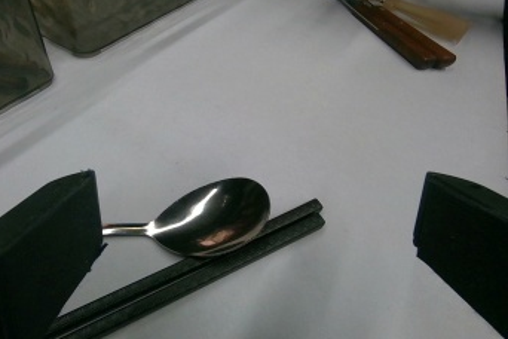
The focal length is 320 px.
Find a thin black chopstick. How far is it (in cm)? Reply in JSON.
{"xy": [113, 311], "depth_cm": 11.9}
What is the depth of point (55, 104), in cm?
18.6
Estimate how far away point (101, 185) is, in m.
0.155
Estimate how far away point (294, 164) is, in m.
0.180
